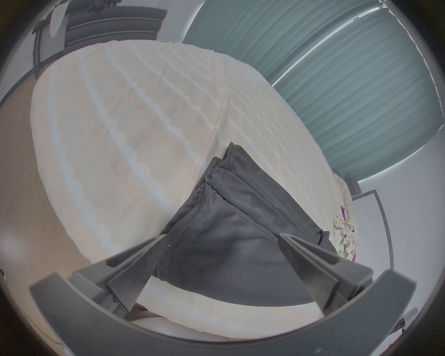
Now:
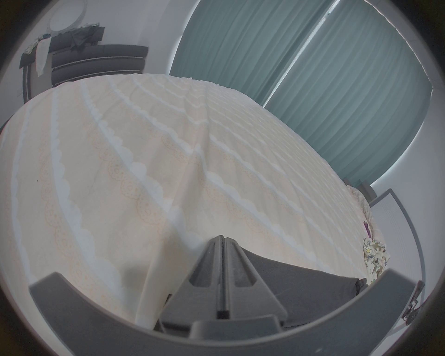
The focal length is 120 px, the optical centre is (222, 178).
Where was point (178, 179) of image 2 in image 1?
[215, 117]
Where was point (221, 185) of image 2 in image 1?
[235, 127]
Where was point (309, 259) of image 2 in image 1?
[280, 184]
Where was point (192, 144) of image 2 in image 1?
[220, 103]
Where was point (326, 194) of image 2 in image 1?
[306, 164]
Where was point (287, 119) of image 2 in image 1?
[292, 101]
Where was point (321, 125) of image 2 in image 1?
[322, 114]
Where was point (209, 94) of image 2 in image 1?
[227, 68]
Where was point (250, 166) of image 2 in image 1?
[251, 124]
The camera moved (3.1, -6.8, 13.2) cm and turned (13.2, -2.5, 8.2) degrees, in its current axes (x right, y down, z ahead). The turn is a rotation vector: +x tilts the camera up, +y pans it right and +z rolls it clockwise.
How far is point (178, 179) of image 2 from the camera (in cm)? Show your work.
In image 1: (215, 117)
Lens distortion: small
Corrected for the turn = (215, 117) rotated by (-13.2, 2.5, -8.2) degrees = (215, 150)
Shift in x = 215 - 178 = 37 px
Pixels from centre = 215 - 222 = -7 px
Depth = (focal length × move right - pixels from centre × move ahead) / shift = (120 × 3.1 - (-7) × 13.2) / 37 = (372 - (-92.4)) / 37 = 464.4 / 37 = 12.6 cm
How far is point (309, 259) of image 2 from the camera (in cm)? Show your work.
In image 1: (280, 184)
Lens distortion: too large to triangulate
Depth by eye ≈ 13.7 cm
